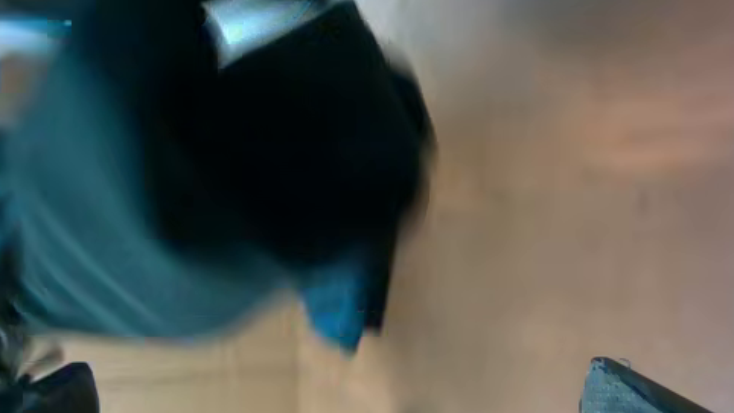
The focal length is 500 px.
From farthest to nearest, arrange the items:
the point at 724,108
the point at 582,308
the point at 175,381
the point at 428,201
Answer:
the point at 175,381 > the point at 428,201 > the point at 582,308 > the point at 724,108

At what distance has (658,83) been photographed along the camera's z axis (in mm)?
261

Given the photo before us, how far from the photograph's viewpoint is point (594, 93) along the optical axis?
299mm

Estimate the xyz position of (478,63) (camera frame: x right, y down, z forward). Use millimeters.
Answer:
(90, -116, 411)

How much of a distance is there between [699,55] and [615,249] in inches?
4.10

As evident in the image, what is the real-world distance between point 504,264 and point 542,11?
0.178 meters

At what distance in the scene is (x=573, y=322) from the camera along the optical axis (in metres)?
0.310

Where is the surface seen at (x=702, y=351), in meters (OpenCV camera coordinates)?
(0.155, 0.067, 0.236)

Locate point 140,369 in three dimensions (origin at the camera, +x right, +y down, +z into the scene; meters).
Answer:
(-0.455, 0.328, 0.955)

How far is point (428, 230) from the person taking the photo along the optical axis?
48.7 centimetres

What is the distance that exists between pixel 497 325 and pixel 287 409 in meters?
0.774

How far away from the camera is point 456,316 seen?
43.6 cm

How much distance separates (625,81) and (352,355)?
0.523 meters

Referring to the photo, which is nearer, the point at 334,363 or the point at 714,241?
the point at 714,241

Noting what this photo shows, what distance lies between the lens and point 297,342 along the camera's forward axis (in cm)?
101.3

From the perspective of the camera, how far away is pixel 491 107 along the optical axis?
394mm

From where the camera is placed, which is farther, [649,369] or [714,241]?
[649,369]

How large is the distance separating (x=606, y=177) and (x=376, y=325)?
1.240ft

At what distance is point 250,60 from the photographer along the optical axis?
12.5 cm

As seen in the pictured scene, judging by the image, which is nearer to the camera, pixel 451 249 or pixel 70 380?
pixel 70 380

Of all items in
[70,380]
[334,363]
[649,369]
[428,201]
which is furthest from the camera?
[334,363]

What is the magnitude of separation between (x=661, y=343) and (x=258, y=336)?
0.872m

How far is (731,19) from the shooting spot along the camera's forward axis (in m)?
0.229
